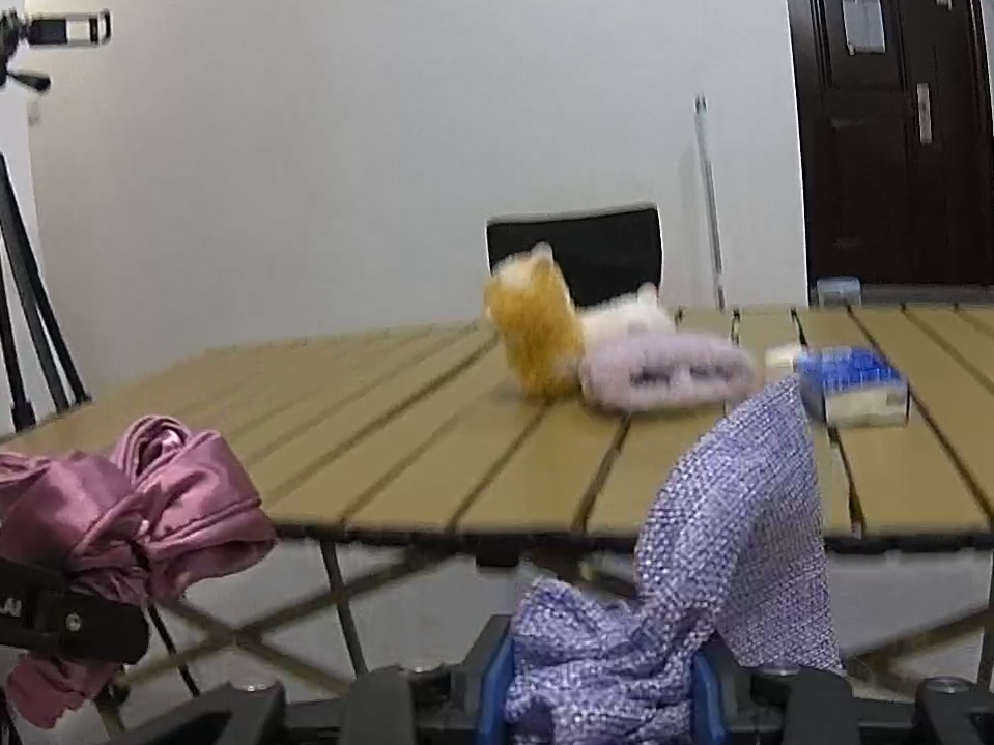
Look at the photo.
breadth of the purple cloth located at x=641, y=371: 4.7 centimeters
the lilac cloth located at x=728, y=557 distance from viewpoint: 13.6 centimeters
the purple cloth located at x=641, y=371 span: 11.0 centimeters
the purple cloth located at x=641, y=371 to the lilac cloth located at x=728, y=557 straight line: 33.6 centimeters
